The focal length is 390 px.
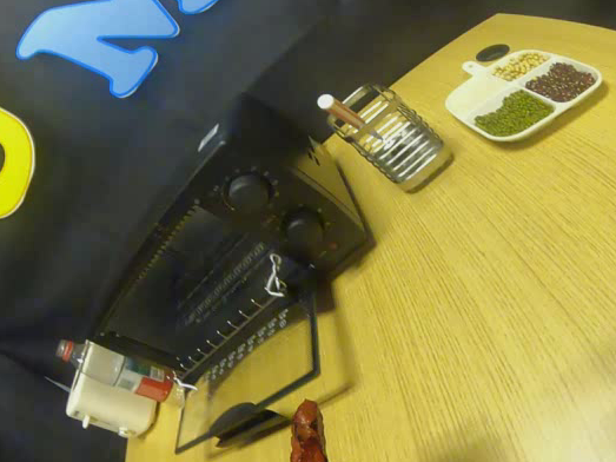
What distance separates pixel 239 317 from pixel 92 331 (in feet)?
0.636

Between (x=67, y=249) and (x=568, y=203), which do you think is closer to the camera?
(x=568, y=203)

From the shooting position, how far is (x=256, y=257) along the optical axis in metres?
0.468

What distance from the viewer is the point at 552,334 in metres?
0.183

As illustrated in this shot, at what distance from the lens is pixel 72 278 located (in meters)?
0.778

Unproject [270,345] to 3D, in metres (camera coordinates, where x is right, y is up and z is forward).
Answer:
(-0.038, -0.130, 0.364)

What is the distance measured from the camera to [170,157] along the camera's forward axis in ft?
2.073

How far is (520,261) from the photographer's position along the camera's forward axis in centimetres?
23.4

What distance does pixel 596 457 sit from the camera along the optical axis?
0.373 feet

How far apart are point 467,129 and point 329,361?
0.303 m

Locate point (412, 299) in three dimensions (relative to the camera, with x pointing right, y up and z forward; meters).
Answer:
(0.085, -0.061, 0.294)

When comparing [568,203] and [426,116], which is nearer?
[568,203]

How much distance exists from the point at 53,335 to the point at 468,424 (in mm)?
1010

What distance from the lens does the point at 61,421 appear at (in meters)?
0.876

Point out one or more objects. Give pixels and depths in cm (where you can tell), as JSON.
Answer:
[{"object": "electric oven", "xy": [250, 237]}, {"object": "wire holder", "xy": [399, 137]}, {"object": "divided white plate", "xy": [521, 93], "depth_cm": 30.7}, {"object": "table", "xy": [605, 272], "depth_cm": 17.6}]

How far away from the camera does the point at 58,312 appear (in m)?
0.795

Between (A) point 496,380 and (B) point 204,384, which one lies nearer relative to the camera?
(A) point 496,380

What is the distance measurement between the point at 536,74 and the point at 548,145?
111mm
